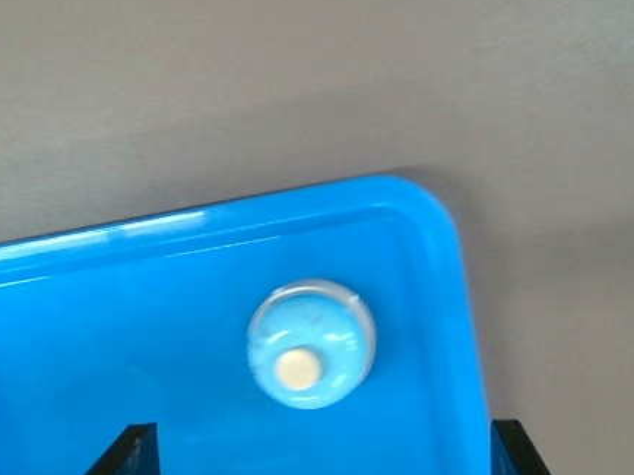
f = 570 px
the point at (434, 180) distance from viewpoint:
27.9 cm
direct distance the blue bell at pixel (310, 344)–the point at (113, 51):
17.9 cm
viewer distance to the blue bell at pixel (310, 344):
26.5 cm
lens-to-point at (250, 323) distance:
30.9 cm
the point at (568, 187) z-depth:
26.8 cm
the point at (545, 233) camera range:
27.4 cm
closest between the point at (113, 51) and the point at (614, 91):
the point at (614, 91)
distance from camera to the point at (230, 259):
30.4 cm
